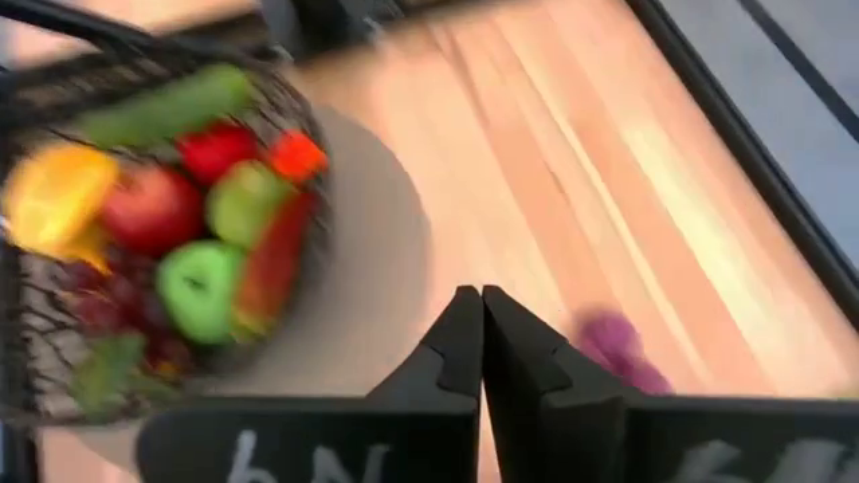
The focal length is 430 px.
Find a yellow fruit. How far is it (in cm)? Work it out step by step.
Position in the image: (61, 181)
Opposite edges: (43, 254), (71, 143)
Apparent size = sqrt((71 - 43)^2 + (254 - 143)^2) = 114 px
Actual size ≈ 9.6 cm
Depth = focal length * actual size / apparent size = 430 * 9.6 / 114 = 36.2 cm
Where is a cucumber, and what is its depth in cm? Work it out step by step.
Position in the image: (171, 112)
Opposite edges: (90, 141), (249, 80)
Apparent size = sqrt((249 - 90)^2 + (141 - 80)^2) = 170 px
Actual size ≈ 15.3 cm
Depth = focal length * actual size / apparent size = 430 * 15.3 / 170 = 38.7 cm
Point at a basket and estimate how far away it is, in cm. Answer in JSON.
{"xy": [141, 61], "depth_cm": 41.7}
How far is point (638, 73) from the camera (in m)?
0.50
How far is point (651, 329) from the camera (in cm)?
39.9
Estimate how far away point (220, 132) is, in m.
0.38
